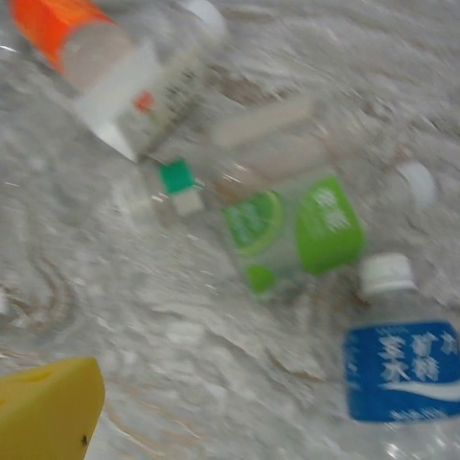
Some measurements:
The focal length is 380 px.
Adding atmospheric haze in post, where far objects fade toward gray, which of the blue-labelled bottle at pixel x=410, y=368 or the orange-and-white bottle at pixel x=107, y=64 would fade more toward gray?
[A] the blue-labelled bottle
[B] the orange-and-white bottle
[B] the orange-and-white bottle
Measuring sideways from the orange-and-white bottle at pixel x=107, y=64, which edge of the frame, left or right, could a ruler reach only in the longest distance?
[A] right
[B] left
[A] right
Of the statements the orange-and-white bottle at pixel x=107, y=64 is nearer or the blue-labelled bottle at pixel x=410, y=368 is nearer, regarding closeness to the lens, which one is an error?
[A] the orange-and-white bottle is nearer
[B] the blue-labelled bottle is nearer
[A] the orange-and-white bottle is nearer
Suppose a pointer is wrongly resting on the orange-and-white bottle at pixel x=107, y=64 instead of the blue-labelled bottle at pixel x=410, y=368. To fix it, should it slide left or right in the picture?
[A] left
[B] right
[B] right
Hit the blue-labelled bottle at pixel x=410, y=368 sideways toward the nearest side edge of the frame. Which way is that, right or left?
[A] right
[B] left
[A] right
